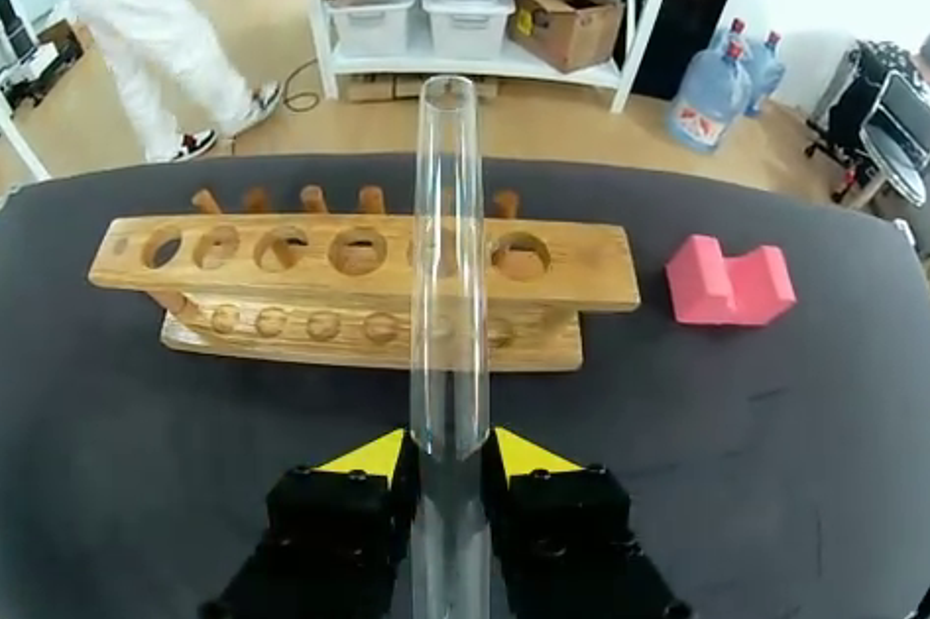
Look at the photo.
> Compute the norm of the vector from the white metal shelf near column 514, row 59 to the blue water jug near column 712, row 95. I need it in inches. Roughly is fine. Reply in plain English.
Just about 30 inches.
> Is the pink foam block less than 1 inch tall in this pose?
No.
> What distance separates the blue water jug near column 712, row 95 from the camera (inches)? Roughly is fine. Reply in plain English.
Roughly 48 inches from the viewpoint.
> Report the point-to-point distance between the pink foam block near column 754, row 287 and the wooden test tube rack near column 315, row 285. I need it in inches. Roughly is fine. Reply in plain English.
Best guess: 10 inches.
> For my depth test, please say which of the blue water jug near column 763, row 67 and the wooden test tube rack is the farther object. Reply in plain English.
Farther: the blue water jug
